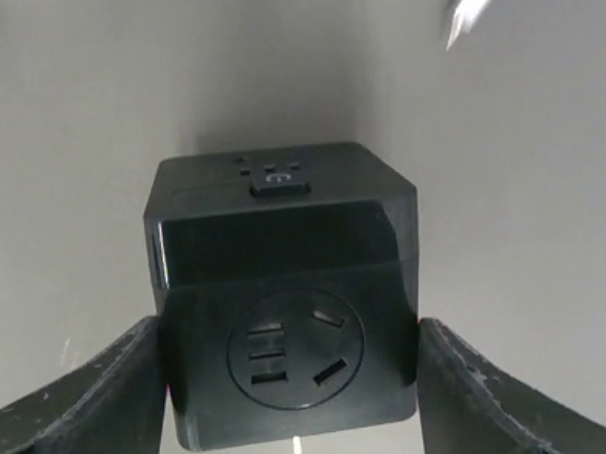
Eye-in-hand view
[request] What is the distance between the camera and the surface at (475, 189)?
[reply] 19.0 cm
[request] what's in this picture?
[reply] a black boxy power adapter with socket slots on its front and a power button on top is held between two dark gripper fingers over a plain grey surface.
[request] Note to self: check how much farther the surface at (499, 112) is from the camera than the black cube adapter near (281, 298).
[reply] 5.3 cm
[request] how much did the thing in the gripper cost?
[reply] can't tell the price from a photo.
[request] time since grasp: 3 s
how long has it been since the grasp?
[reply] it's been 3 s since the grasp.
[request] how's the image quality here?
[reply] it's a bit soft and dim, but the main details are still readable.
